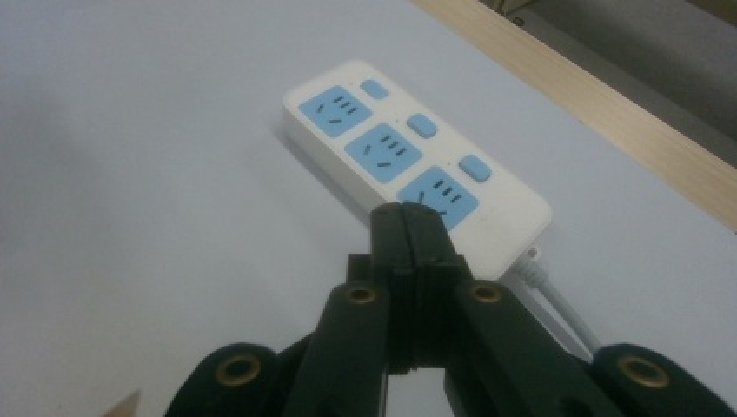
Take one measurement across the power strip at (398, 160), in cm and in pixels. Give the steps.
Real size: about 16.5 cm
Edges: (302, 86), (519, 254)
Size in the image = sqrt((519 - 302)^2 + (254 - 86)^2) = 274 px
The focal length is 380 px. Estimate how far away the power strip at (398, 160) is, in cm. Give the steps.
Depth = focal length * real size / size in the image = 380 * 16.5 / 274 = 22.9 cm
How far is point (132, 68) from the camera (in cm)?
27.4
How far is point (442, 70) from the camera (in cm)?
31.1
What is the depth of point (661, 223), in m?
0.25
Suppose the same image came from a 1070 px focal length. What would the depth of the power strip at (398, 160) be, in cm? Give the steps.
Depth = focal length * real size / size in the image = 1070 * 16.5 / 274 = 64.4 cm
